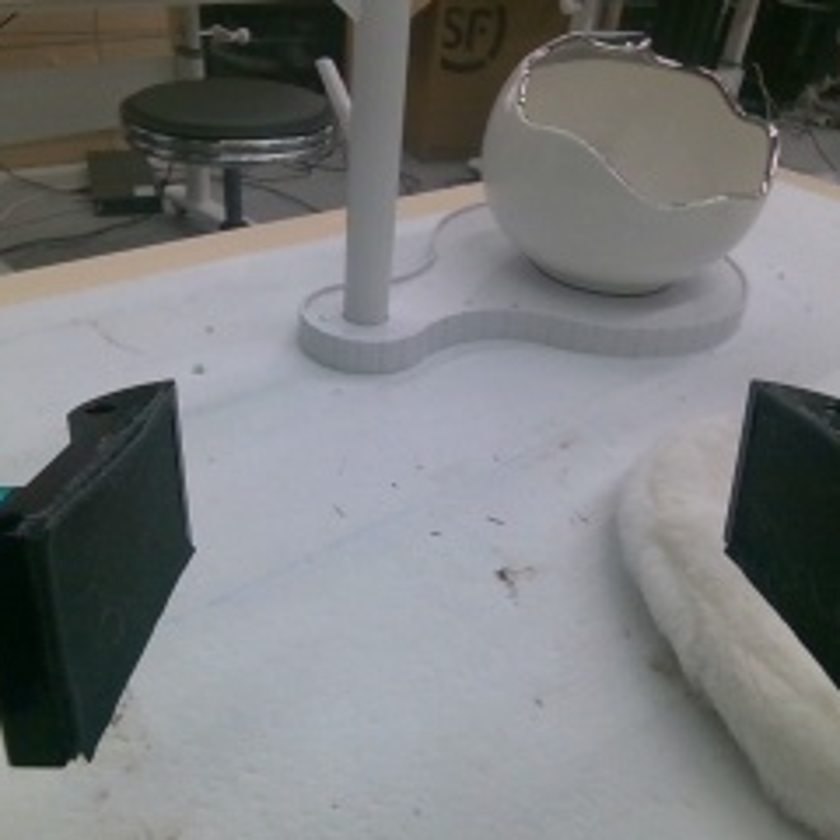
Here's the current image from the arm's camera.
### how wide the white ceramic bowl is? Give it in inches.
5.0 inches

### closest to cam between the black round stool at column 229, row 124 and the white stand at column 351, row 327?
the white stand

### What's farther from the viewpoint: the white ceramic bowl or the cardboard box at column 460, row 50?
the cardboard box

